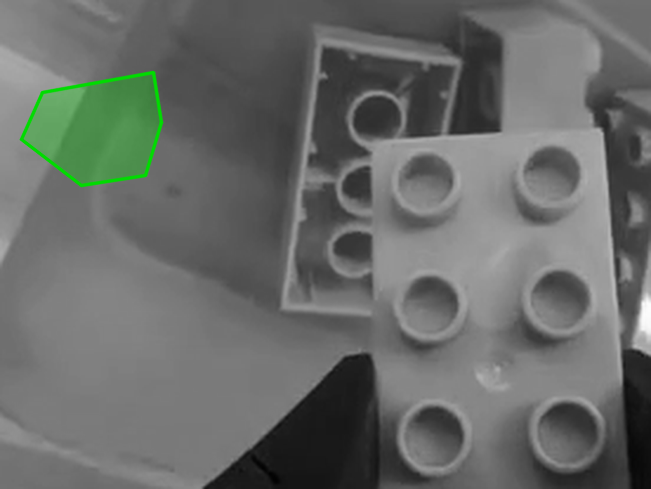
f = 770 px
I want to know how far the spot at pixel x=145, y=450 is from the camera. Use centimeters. 23.0
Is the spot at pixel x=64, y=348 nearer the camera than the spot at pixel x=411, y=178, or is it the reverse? spot at pixel x=411, y=178
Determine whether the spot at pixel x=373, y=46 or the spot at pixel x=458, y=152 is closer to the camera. spot at pixel x=458, y=152
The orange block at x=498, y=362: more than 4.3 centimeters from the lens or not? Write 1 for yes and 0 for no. 1
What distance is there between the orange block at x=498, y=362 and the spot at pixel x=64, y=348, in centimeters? 15.2
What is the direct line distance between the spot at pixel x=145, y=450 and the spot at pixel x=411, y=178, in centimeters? 16.0
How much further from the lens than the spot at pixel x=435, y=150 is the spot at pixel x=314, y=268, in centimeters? 7.3
